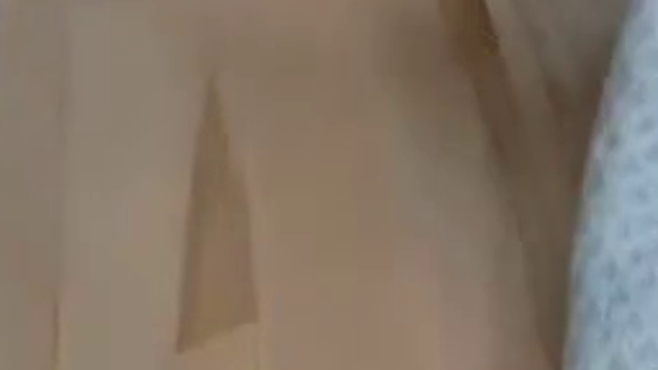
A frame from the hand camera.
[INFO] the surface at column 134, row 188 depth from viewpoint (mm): 312
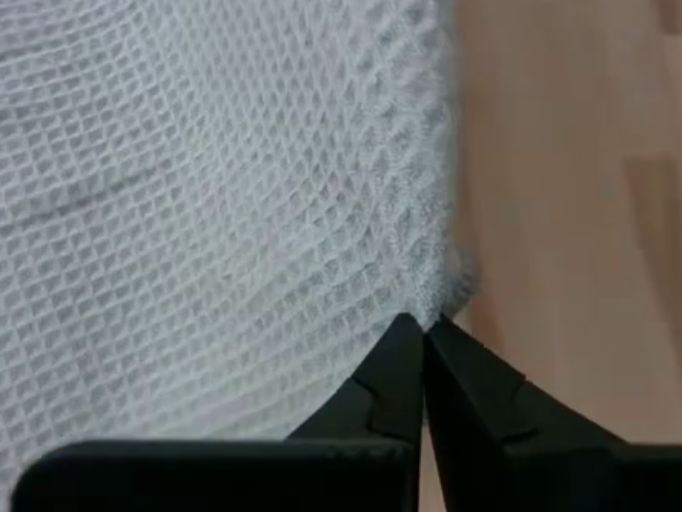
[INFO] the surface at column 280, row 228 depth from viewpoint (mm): 196
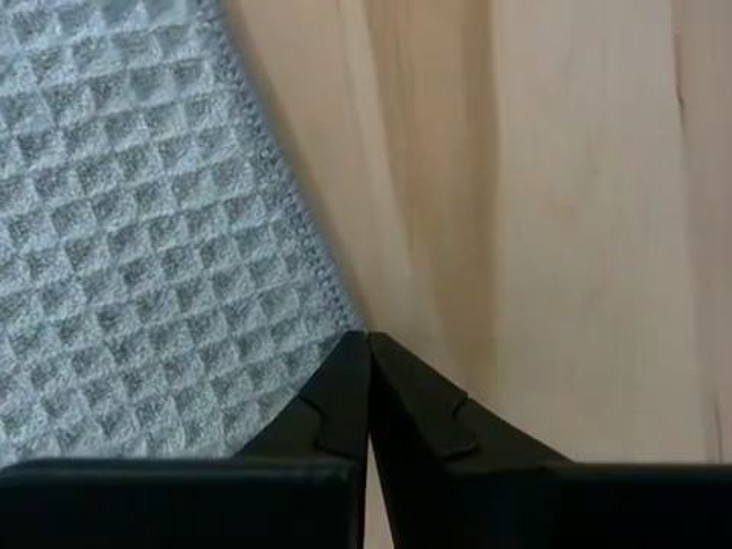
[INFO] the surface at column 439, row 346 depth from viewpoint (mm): 111
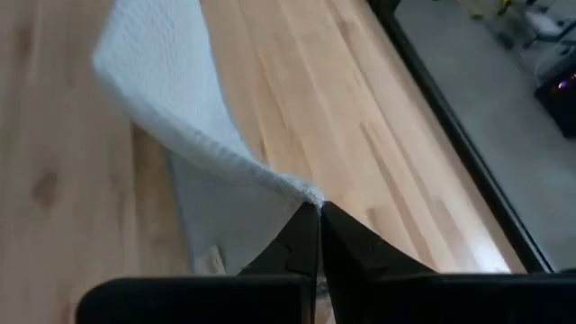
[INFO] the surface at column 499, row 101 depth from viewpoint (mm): 2370
